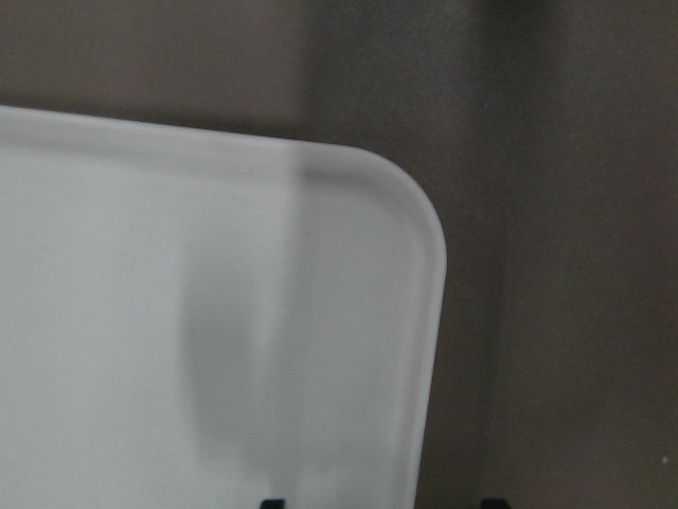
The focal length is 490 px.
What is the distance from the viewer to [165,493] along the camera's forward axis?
0.541ft

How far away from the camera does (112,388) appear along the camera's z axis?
167 millimetres

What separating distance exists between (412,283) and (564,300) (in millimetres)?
48

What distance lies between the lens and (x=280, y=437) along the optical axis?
0.532 feet

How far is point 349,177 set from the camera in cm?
16.2

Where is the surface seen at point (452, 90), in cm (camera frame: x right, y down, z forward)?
(3.7, -5.3, 16.1)

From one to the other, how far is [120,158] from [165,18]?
0.051 metres

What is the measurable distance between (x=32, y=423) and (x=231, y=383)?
7.2 cm

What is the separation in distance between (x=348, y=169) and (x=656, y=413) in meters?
0.124

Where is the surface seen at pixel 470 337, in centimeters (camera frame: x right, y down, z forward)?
(4.2, 2.7, 15.8)

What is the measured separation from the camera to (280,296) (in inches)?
6.43

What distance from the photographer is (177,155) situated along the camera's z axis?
0.167 metres

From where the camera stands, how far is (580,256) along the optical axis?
0.512 ft

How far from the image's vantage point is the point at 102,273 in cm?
16.8

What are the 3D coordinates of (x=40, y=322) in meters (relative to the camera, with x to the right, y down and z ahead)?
(-0.104, 0.024, 0.170)

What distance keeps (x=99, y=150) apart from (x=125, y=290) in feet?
0.162

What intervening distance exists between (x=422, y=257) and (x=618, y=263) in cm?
6.2

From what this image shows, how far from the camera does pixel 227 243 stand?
0.165 metres
